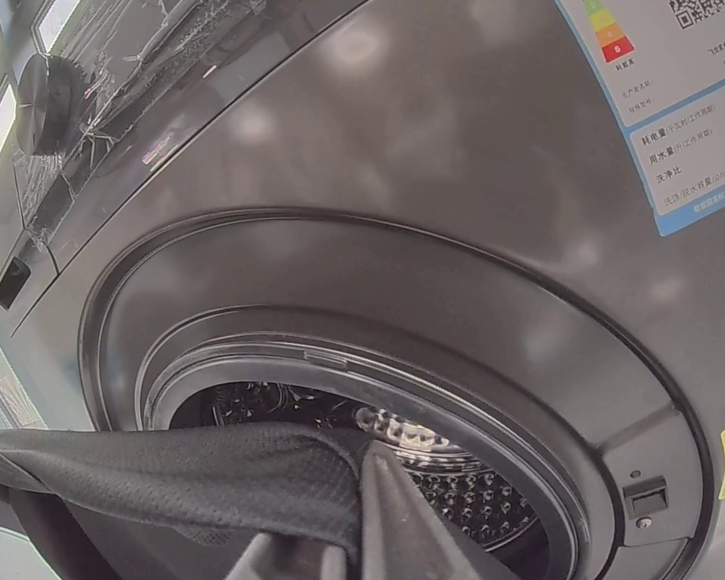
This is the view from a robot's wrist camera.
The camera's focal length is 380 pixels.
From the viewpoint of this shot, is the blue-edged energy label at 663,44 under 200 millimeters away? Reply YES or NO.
YES
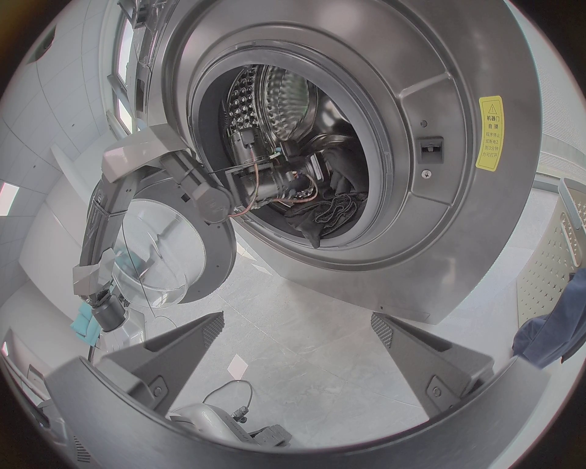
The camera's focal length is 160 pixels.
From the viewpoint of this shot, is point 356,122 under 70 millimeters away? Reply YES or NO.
NO
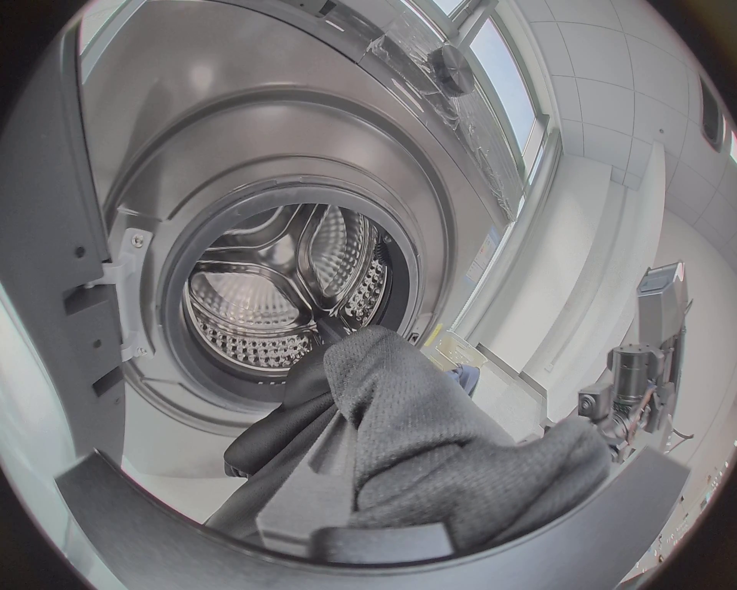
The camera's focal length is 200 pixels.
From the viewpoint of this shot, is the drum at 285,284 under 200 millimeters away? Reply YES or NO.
NO
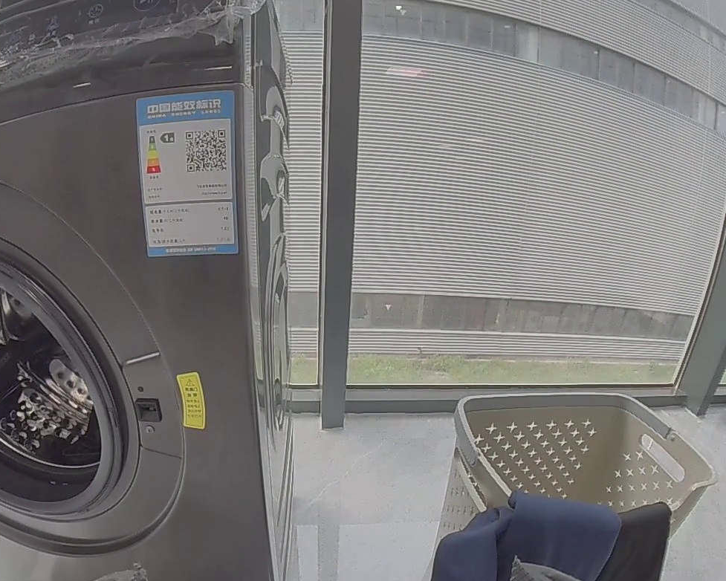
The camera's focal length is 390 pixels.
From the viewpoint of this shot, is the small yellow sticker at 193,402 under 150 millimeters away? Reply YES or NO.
NO
